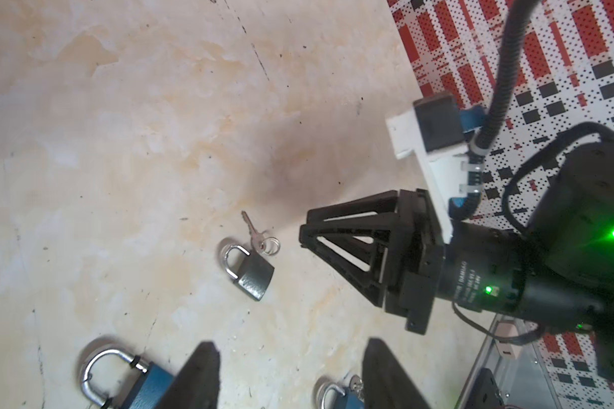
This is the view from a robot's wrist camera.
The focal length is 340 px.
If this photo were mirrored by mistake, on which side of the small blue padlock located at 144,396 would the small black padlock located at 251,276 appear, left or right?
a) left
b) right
a)
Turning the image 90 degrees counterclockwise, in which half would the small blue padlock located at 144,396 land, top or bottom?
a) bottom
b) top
a)
